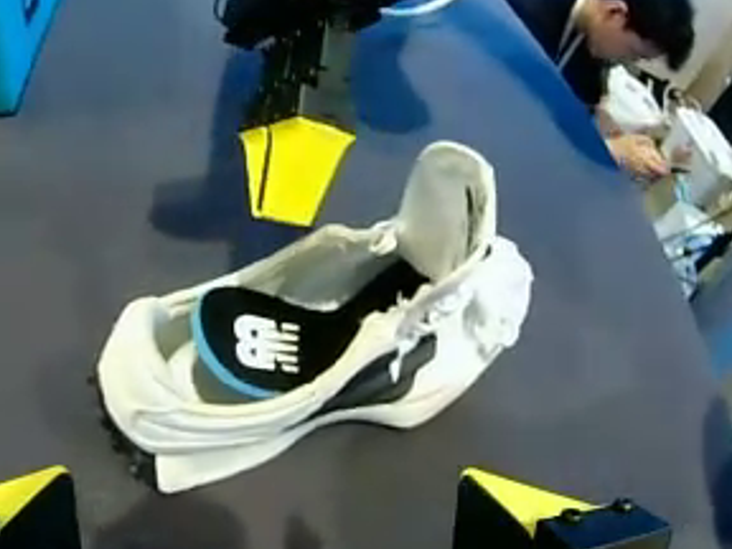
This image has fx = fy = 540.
Pixel <90, 298> is further than pixel <44, 420> by how much? Roughly is fine. 5 centimeters
